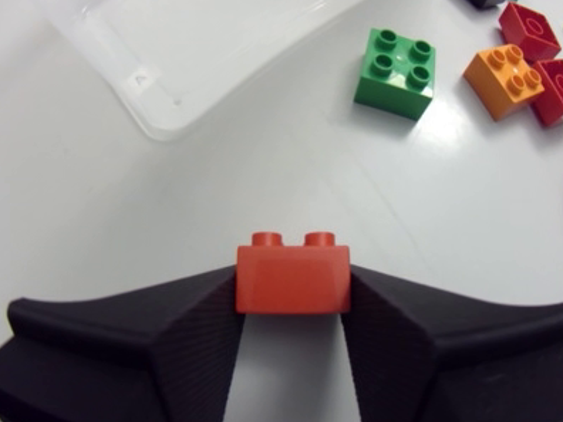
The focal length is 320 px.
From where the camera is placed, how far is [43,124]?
0.455 ft

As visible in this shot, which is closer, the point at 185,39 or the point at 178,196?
the point at 178,196

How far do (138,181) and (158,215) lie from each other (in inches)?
0.73

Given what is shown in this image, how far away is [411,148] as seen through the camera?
128 mm

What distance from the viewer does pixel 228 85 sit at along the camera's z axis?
138 millimetres

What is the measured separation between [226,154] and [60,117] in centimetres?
10.1

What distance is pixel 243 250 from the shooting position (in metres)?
0.088

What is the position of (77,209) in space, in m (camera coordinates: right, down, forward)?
(-0.093, 0.001, 0.126)

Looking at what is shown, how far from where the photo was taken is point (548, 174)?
4.84 inches

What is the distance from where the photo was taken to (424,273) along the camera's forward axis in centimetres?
11.5

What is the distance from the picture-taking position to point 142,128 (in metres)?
0.134

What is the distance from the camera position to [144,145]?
13.2 centimetres

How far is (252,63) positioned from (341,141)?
0.190ft

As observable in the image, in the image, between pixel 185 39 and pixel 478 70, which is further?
pixel 185 39

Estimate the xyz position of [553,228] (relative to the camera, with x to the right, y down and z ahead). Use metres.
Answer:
(0.132, 0.012, 0.116)

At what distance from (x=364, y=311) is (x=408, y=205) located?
61 millimetres

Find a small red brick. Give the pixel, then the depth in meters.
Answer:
(293, 273), 0.086 meters
